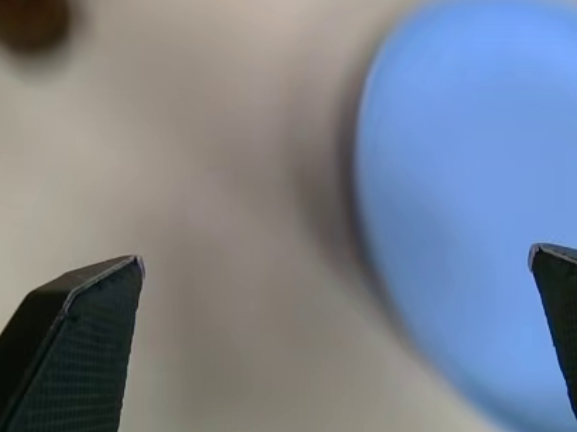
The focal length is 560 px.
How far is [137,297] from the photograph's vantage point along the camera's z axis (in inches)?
3.96

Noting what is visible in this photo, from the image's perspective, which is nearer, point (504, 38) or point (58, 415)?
point (58, 415)

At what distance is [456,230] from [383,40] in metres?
0.087

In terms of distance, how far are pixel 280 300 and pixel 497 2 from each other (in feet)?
0.512

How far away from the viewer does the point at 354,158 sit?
21.1 centimetres

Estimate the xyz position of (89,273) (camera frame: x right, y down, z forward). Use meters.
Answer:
(-0.031, 0.009, 0.087)

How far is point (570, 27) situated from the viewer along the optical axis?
0.250 m

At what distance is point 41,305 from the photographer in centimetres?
7.2

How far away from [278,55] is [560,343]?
0.155m

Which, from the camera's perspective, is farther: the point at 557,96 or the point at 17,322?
the point at 557,96

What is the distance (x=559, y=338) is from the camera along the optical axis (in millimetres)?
93

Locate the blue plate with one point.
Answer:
[533,194]

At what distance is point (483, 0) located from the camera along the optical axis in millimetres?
231

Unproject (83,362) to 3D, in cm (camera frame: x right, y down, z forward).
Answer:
(-2.7, 1.9, 7.3)

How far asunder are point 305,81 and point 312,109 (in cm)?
1.2

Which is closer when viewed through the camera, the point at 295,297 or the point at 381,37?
the point at 295,297

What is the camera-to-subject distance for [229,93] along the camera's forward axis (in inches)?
7.95

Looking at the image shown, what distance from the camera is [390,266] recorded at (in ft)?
0.610
